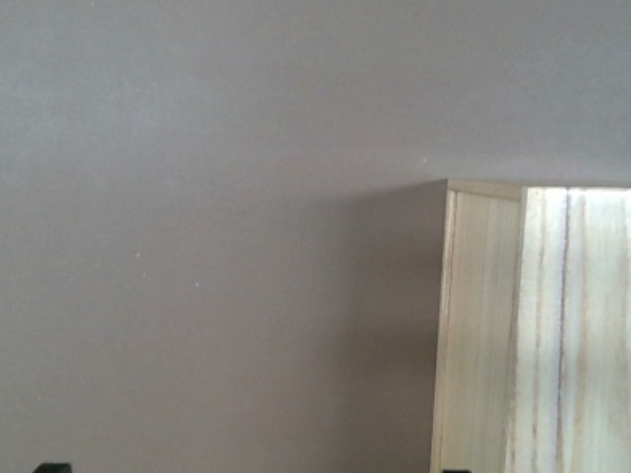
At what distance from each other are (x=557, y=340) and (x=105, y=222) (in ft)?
1.429

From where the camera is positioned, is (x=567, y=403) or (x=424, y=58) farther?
(x=424, y=58)

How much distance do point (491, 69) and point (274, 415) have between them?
41.8 cm

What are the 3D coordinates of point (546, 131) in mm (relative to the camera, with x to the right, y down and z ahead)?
(232, -105, 639)

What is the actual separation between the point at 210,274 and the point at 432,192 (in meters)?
0.241

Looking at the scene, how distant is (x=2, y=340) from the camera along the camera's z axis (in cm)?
63.4

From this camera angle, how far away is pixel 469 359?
1.805 ft

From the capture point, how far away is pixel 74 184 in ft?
2.040

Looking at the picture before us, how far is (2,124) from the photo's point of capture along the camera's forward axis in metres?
0.613

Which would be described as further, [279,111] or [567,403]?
[279,111]

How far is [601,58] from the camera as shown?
2.085ft

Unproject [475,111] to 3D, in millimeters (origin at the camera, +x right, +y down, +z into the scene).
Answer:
(159, -124, 634)

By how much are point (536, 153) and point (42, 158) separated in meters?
0.496

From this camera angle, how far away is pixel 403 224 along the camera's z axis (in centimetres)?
64.2

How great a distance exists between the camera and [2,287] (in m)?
0.628

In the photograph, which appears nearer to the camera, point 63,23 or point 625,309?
point 625,309

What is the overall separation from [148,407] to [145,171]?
248 mm

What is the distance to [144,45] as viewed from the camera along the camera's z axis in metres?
0.612

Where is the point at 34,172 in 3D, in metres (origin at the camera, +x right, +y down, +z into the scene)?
(-0.282, -0.064, 0.619)

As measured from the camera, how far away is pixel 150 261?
2.077ft

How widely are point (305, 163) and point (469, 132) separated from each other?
0.167 m
